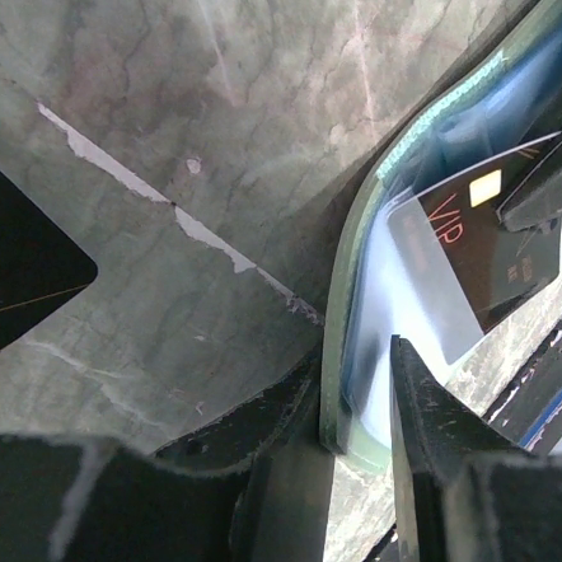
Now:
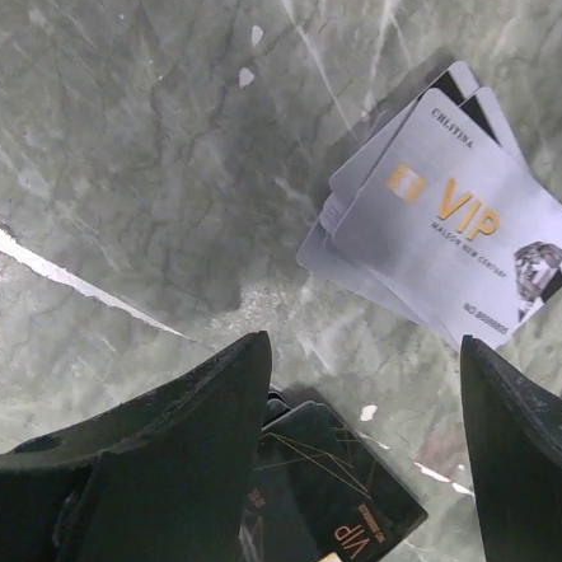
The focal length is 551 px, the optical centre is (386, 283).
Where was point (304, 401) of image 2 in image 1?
out of view
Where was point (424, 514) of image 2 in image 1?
[82, 263]
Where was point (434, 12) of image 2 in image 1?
out of view
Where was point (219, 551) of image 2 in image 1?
on the gripper
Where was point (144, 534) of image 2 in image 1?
on the gripper
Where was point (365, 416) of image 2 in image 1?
out of view
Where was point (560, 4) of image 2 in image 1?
out of view
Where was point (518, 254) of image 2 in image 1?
out of view
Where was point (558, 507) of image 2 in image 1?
on the gripper
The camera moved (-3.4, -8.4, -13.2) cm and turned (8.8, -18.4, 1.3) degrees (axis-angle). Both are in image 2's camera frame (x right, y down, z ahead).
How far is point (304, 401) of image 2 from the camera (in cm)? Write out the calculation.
In image 1: out of view, so can't triangulate
Depth ~ 18.9 cm
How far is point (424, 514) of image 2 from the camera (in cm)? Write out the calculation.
In image 1: (82, 263)
Lens distortion: small
With the camera's turn undone = (82, 263) rotated by (-8.8, 18.4, -1.3) degrees = (284, 350)
Disparity in y = 350 - 514 = -164 px
Pixels from centre = 350 - 283 = 67 px
Depth = (focal length * move down - pixels from centre * move ahead) / disparity = (551 * (-8.4) - 67 * (-13.2)) / (-164) = (-4628.4 - (-884.4)) / (-164) = -3744 / (-164) = 22.8 cm
